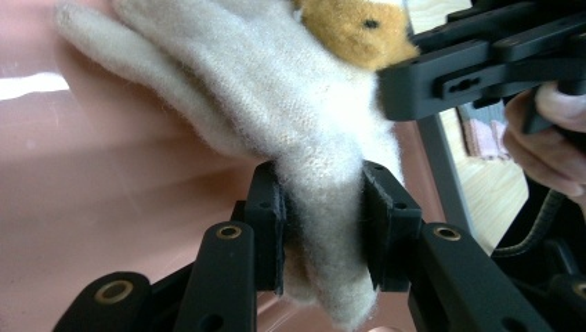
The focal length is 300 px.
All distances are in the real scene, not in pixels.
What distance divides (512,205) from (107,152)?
577 mm

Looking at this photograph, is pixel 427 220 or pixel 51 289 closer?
pixel 51 289

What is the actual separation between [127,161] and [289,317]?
0.12m

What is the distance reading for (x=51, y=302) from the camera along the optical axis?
11.4 centimetres

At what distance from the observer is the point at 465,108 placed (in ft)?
1.33

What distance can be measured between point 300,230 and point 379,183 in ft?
0.09

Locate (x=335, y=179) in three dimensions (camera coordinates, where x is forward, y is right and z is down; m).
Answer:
(0.085, 0.012, 0.004)

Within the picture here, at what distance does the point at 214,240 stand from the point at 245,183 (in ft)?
0.37

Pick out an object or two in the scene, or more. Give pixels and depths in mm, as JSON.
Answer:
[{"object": "fuzzy white glove", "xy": [304, 139], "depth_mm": 86}]

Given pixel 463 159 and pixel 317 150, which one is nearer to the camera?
pixel 317 150

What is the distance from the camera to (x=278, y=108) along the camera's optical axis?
85 mm

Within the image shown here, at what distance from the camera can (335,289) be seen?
87 mm

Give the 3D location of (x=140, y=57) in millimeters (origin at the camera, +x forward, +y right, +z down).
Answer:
(90, -46, -33)

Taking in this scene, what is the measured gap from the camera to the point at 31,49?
0.403 feet

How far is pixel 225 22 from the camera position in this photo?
89mm

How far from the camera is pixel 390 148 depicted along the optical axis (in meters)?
0.13

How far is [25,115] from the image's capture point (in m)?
0.12

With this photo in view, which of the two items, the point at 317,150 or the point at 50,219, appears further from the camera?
the point at 50,219
